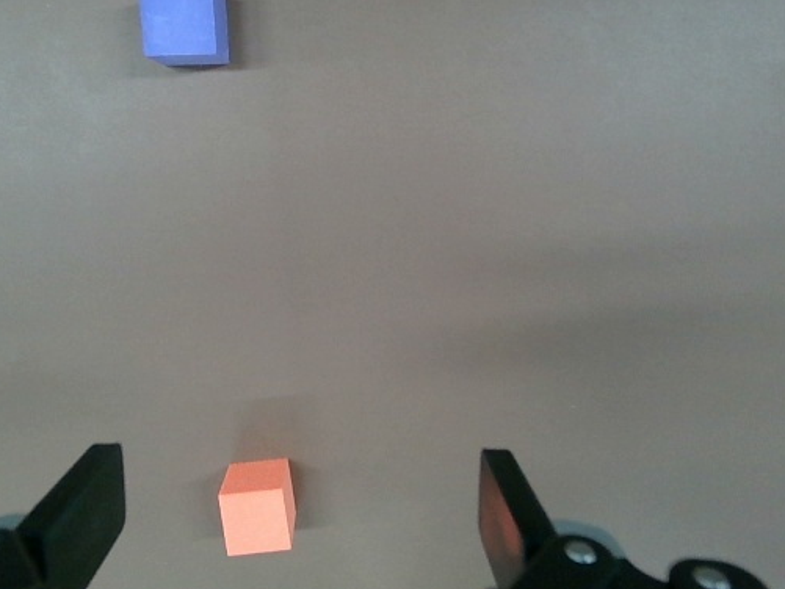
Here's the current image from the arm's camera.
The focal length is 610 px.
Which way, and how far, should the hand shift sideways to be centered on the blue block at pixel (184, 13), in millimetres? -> Left: 117 millimetres.
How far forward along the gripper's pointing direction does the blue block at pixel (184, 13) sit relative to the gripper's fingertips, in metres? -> 0.350 metres.
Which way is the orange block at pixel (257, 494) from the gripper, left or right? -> Left.
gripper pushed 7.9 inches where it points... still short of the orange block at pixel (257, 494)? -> Yes.
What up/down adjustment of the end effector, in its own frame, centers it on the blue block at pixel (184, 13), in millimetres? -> Up: 203 millimetres.
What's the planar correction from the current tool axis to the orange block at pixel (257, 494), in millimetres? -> Left: 69 millimetres, then down: 223 millimetres.
